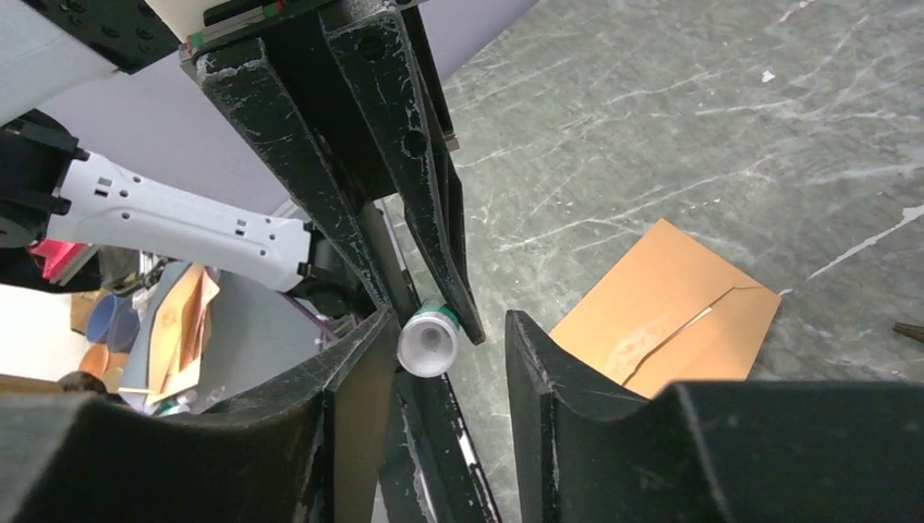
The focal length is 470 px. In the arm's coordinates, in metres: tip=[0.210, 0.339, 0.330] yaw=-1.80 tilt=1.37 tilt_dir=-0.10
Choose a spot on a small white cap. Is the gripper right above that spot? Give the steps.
Small white cap: pixel (428, 340)
Spot straight below the gripper: (455, 320)
Offset right in the picture ≈ -0.010 m
Offset up in the picture ≈ -0.005 m
Picture right, in the arm's axes = (cos(yaw), sin(yaw)) = (cos(-1.80), sin(-1.80)) = (-0.227, -0.974)
Picture up, in the arm's axes = (-sin(yaw), cos(yaw)) = (0.974, -0.227)
Move = offset right × picture right + offset up × picture up = -0.010 × (-0.227, -0.974) + (-0.005) × (0.974, -0.227) = (-0.003, 0.011) m
New position = tip + move = (0.210, 0.339) + (-0.003, 0.011) = (0.207, 0.350) m
Length of the move = √((-0.003)² + 0.011²) = 0.011 m
Lined up (within 0.02 m)? 0.011 < 0.02, so yes
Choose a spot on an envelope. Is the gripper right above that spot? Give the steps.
Envelope: pixel (668, 324)
Spot straight below the gripper: (455, 320)
Offset right in the picture ≈ 0.021 m
Offset up in the picture ≈ 0.084 m
Picture right, in the arm's axes = (cos(yaw), sin(yaw)) = (cos(-1.80), sin(-1.80)) = (-0.227, -0.974)
Picture up, in the arm's axes = (-sin(yaw), cos(yaw)) = (0.974, -0.227)
Move = offset right × picture right + offset up × picture up = 0.021 × (-0.227, -0.974) + 0.084 × (0.974, -0.227) = (0.077, -0.040) m
New position = tip + move = (0.210, 0.339) + (0.077, -0.040) = (0.287, 0.299) m
Length of the move = √(0.077² + (-0.040)²) = 0.087 m
Lined up (within 0.02 m)? 0.087 ≥ 0.02, so no
